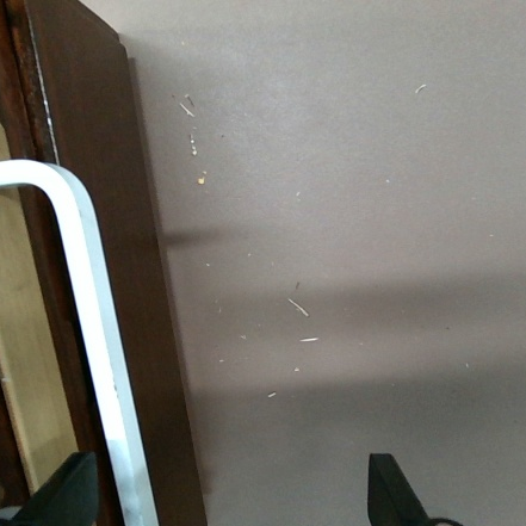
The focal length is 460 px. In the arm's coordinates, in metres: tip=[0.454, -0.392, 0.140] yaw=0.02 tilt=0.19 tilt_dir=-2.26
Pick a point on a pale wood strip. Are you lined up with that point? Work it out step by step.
Pale wood strip: at (1, 333)
Where the gripper would land: (272, 333)
Gap right in the image ≈ -0.071 m
Gap up in the image ≈ 0.053 m
Image right, in the arm's axes = (cos(yaw), sin(yaw)) = (cos(0.02), sin(0.02)) = (1.000, 0.020)
Image up, in the arm's axes = (-sin(yaw), cos(yaw)) = (-0.020, 1.000)
Move = gap right × image right + gap up × image up = -0.071 × (1.000, 0.020) + 0.053 × (-0.020, 1.000) = (-0.072, 0.052) m
Goal = tip + move = (0.454, -0.392) + (-0.072, 0.052) = (0.382, -0.340) m
Distance to move = √((-0.072)² + 0.052²) = 0.089 m
Lined up (within 0.02 m)? 0.089 ≥ 0.02, so no
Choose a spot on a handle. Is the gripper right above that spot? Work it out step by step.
Handle: at (101, 359)
Where the gripper would land: (272, 333)
Gap right in the image ≈ -0.043 m
Gap up in the image ≈ 0.041 m, after correcting for the viewing angle (in raw pixels, the point is below the landing spot)
Image right, in the arm's axes = (cos(yaw), sin(yaw)) = (cos(0.02), sin(0.02)) = (1.000, 0.020)
Image up, in the arm's axes = (-sin(yaw), cos(yaw)) = (-0.020, 1.000)
Move = gap right × image right + gap up × image up = -0.043 × (1.000, 0.020) + 0.041 × (-0.020, 1.000) = (-0.044, 0.040) m
Goal = tip + move = (0.454, -0.392) + (-0.044, 0.040) = (0.410, -0.352) m
Distance to move = √((-0.044)² + 0.040²) = 0.059 m
Lined up (within 0.02 m)? 0.059 ≥ 0.02, so no
